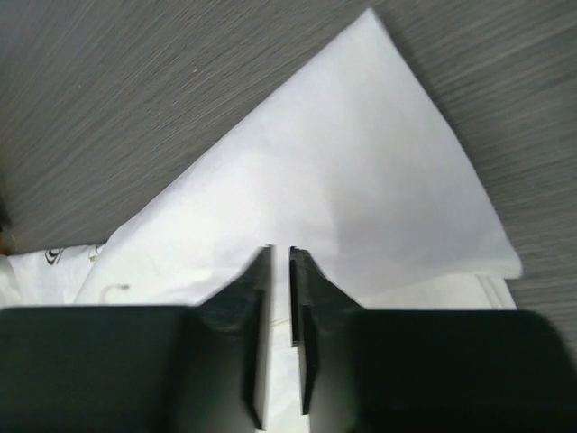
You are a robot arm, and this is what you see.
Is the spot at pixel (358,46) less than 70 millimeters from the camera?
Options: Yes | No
No
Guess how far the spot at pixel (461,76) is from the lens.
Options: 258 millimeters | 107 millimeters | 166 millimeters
166 millimeters
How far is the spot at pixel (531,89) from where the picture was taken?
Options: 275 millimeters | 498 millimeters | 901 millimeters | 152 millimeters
152 millimeters
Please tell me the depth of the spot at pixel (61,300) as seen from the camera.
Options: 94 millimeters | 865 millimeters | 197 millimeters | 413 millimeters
413 millimeters
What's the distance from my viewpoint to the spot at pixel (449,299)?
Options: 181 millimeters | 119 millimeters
181 millimeters
